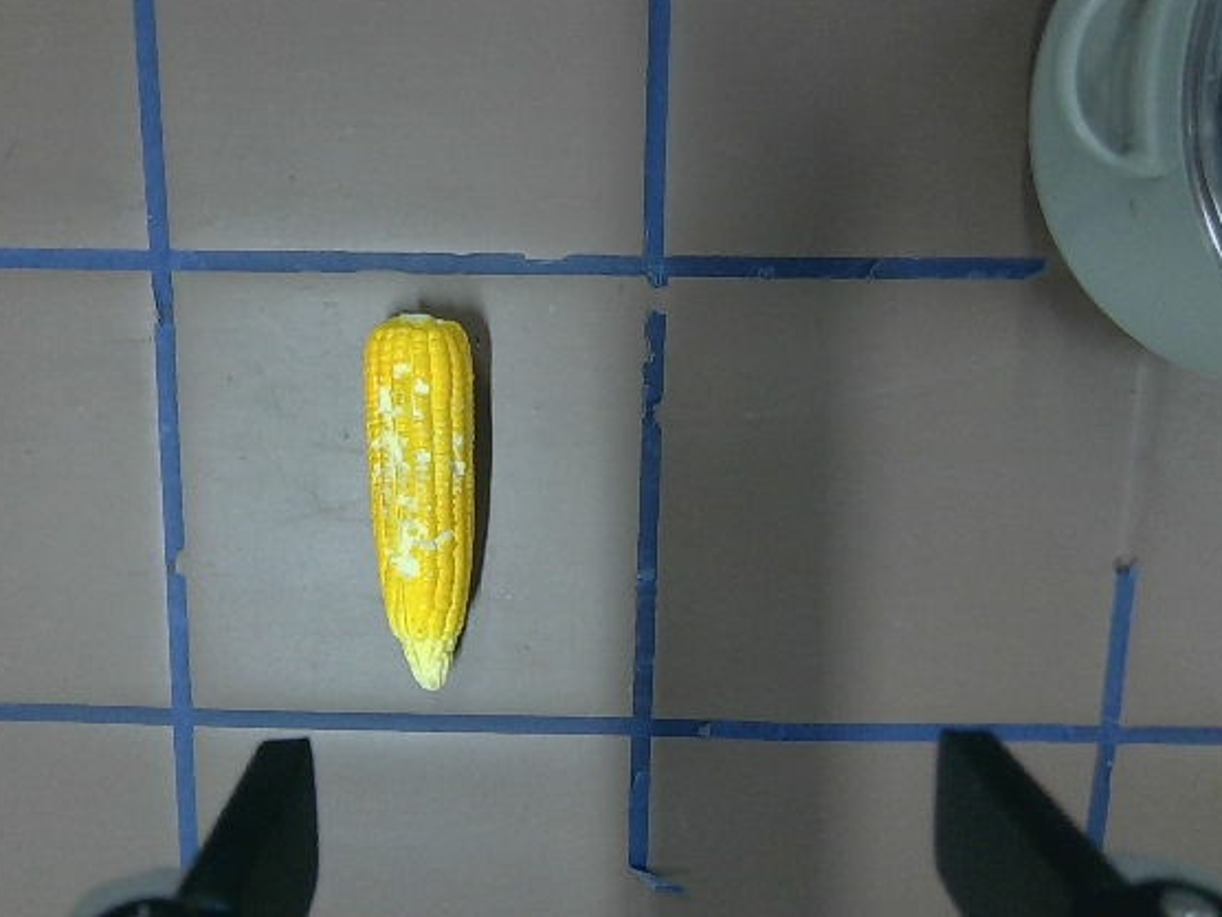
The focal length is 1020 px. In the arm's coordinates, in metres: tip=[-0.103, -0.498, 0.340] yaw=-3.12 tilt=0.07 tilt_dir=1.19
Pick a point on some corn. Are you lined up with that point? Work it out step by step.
Corn: at (425, 500)
Where the gripper would land: (581, 391)
Error right in the picture ≈ -0.073 m
Error up in the picture ≈ -0.044 m
Picture right, in the arm's axes = (cos(yaw), sin(yaw)) = (cos(-3.12), sin(-3.12)) = (-1.000, -0.022)
Picture up, in the arm's axes = (-sin(yaw), cos(yaw)) = (0.022, -1.000)
Move = error right * picture right + error up * picture up = -0.073 * (-1.000, -0.022) + (-0.044) * (0.022, -1.000) = (0.072, 0.046) m
Goal = tip + move = (-0.103, -0.498) + (0.072, 0.046) = (-0.031, -0.452) m
Length of the move = sqrt(0.072^2 + 0.046^2) = 0.085 m
Lined up (within 0.02 m)? 0.085 >= 0.02, so no
